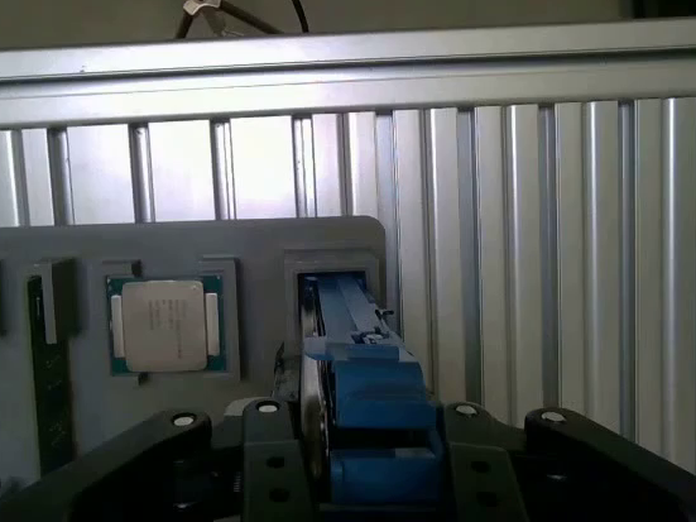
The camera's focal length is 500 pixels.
* **width (the white-topped square chip near (x=162, y=310)):** 36 millimetres.
